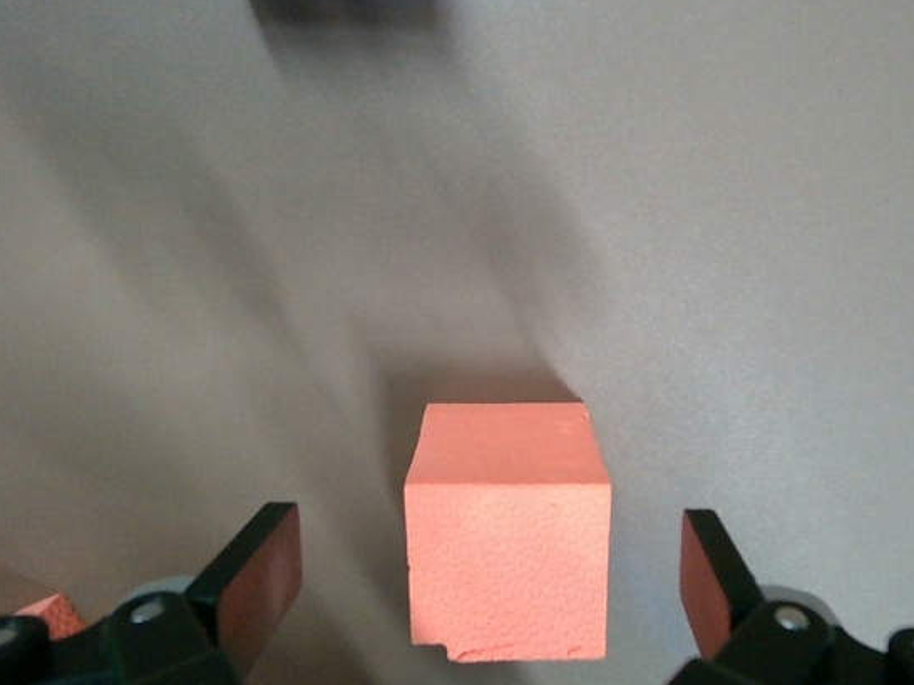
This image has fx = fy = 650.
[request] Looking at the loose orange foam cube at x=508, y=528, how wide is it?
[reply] approx. 0.059m
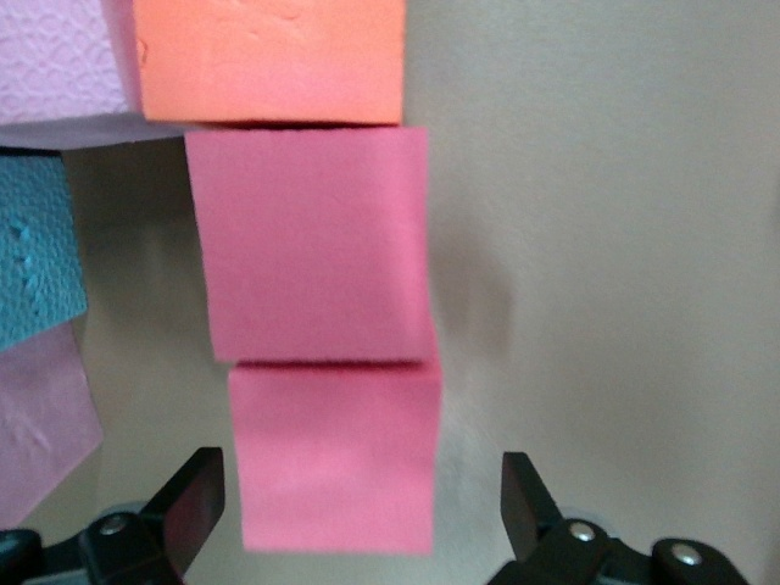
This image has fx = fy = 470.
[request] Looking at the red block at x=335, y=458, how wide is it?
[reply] approx. 0.057m
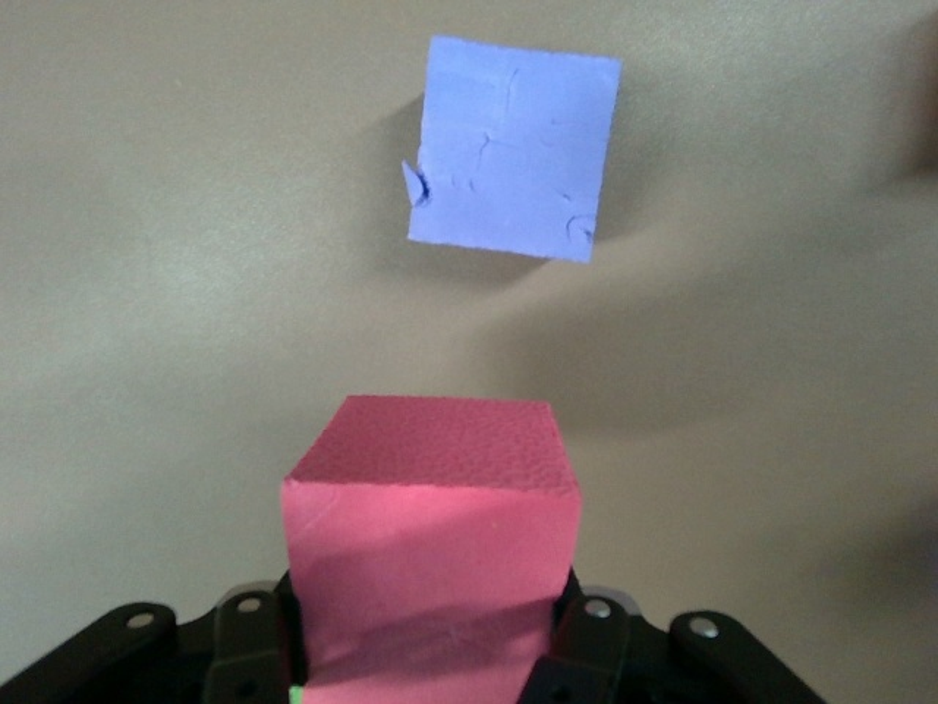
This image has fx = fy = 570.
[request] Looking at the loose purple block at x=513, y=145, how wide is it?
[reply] approx. 0.059m
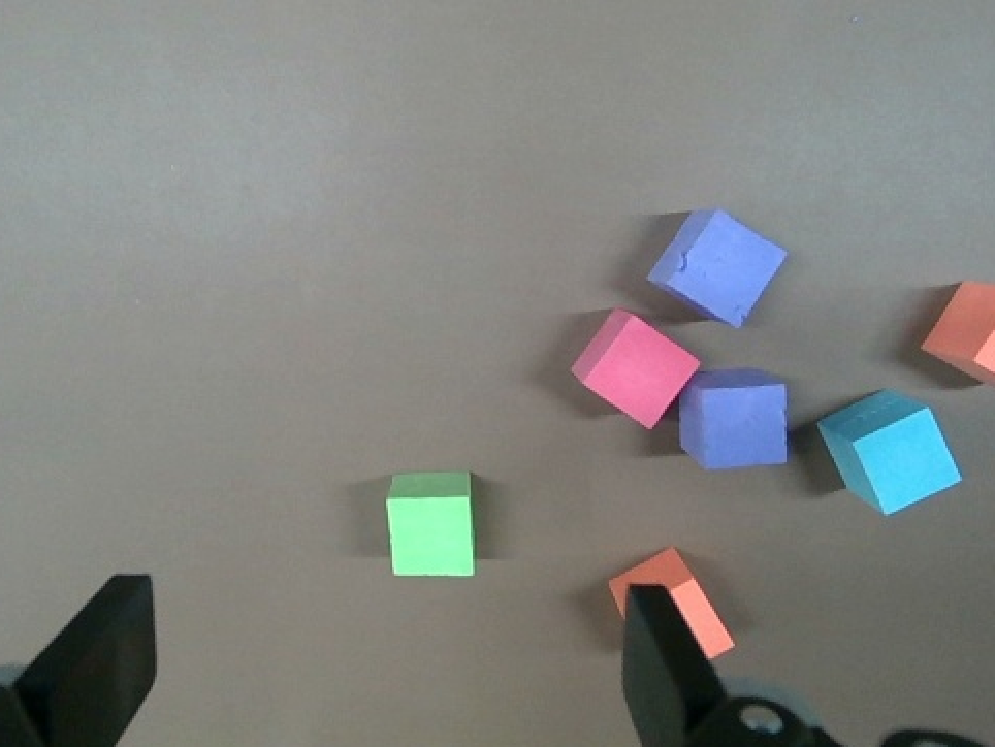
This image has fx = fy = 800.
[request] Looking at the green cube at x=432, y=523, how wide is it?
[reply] approx. 0.063m
